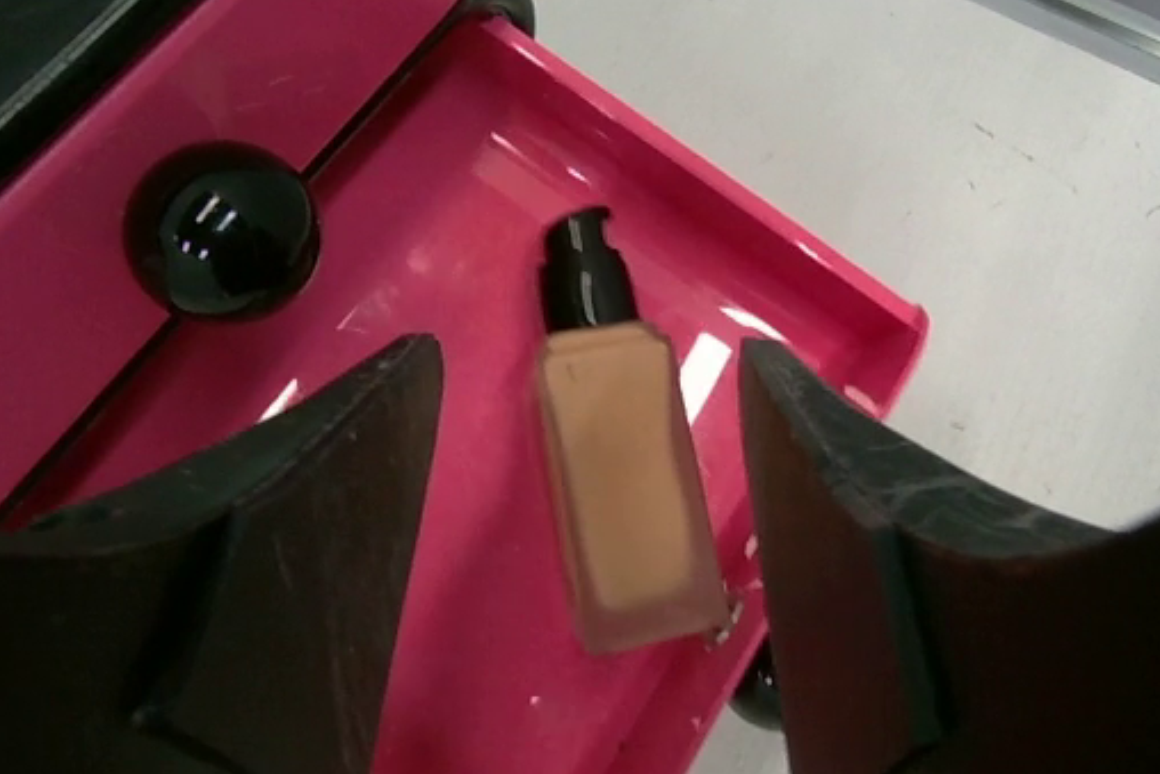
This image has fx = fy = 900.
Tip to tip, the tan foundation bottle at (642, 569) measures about 4 inches.
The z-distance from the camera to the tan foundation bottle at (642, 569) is 8 inches.
